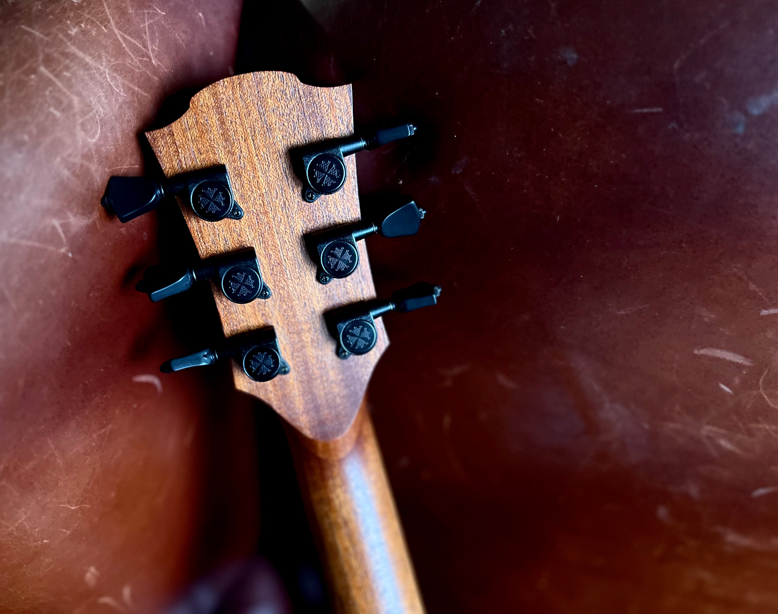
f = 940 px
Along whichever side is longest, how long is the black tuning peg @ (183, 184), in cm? About 5.1 centimeters
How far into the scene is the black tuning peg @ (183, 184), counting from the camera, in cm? About 37.7 centimeters
